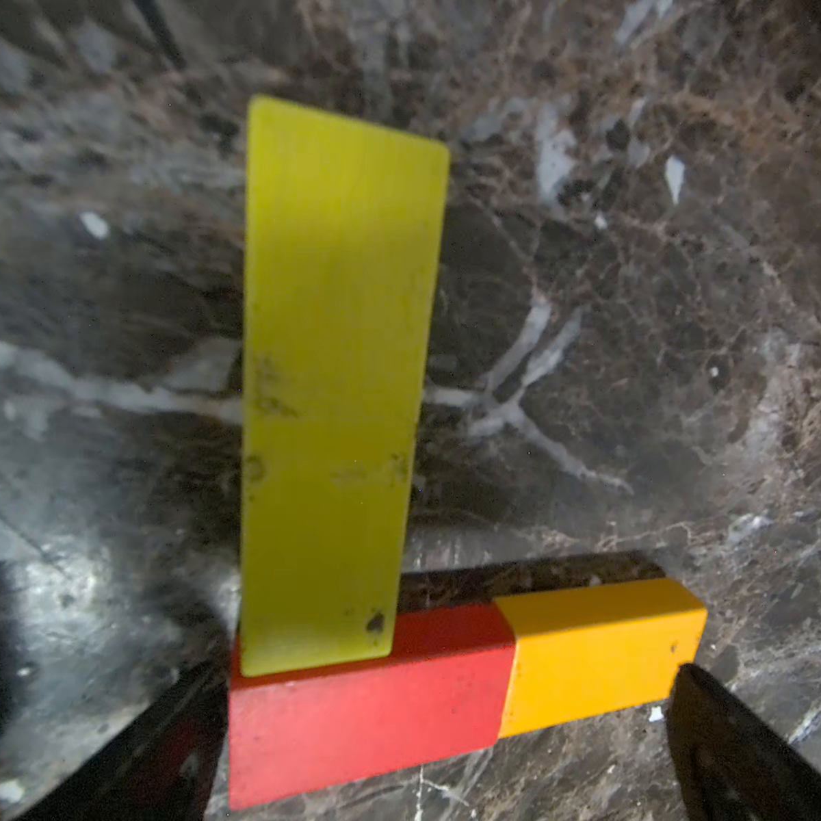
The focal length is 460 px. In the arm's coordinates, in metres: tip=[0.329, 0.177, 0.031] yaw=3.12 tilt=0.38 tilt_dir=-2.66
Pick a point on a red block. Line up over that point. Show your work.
Red block: at (362, 703)
Going straight down, the gripper lands at: (435, 653)
Offset right in the picture ≈ -0.016 m
Offset up in the picture ≈ -0.006 m
Picture right, in the arm's axes = (cos(yaw), sin(yaw)) = (cos(3.12), sin(3.12)) = (-1.000, 0.022)
Picture up, in the arm's axes = (-sin(yaw), cos(yaw)) = (-0.022, -1.000)
Move = offset right × picture right + offset up × picture up = -0.016 × (-1.000, 0.022) + (-0.006) × (-0.022, -1.000) = (0.016, 0.006) m
New position = tip + move = (0.329, 0.177) + (0.016, 0.006) = (0.345, 0.183) m
Distance to move = √(0.016² + 0.006²) = 0.017 m
Already lined up (within 0.02 m)? 0.017 < 0.02, so yes
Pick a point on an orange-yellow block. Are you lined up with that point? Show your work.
Orange-yellow block: at (597, 655)
Going straight down, the gripper lands at: (435, 653)
Offset right in the picture ≈ 0.044 m
Offset up in the picture ≈ -0.013 m
Picture right, in the arm's axes = (cos(yaw), sin(yaw)) = (cos(3.12), sin(3.12)) = (-1.000, 0.022)
Picture up, in the arm's axes = (-sin(yaw), cos(yaw)) = (-0.022, -1.000)
Move = offset right × picture right + offset up × picture up = 0.044 × (-1.000, 0.022) + (-0.013) × (-0.022, -1.000) = (-0.044, 0.014) m
New position = tip + move = (0.329, 0.177) + (-0.044, 0.014) = (0.285, 0.191) m
Distance to move = √((-0.044)² + 0.014²) = 0.046 m
Lined up (within 0.02 m)? 0.046 ≥ 0.02, so no
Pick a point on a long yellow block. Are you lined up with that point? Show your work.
Long yellow block: at (334, 369)
Going straight down, the gripper lands at: (435, 653)
Offset right in the picture ≈ -0.018 m
Offset up in the picture ≈ 0.061 m
Picture right, in the arm's axes = (cos(yaw), sin(yaw)) = (cos(3.12), sin(3.12)) = (-1.000, 0.022)
Picture up, in the arm's axes = (-sin(yaw), cos(yaw)) = (-0.022, -1.000)
Move = offset right × picture right + offset up × picture up = -0.018 × (-1.000, 0.022) + 0.061 × (-0.022, -1.000) = (0.017, -0.061) m
New position = tip + move = (0.329, 0.177) + (0.017, -0.061) = (0.346, 0.116) m
Distance to move = √(0.017² + (-0.061)²) = 0.063 m
Lined up (within 0.02 m)? 0.063 ≥ 0.02, so no
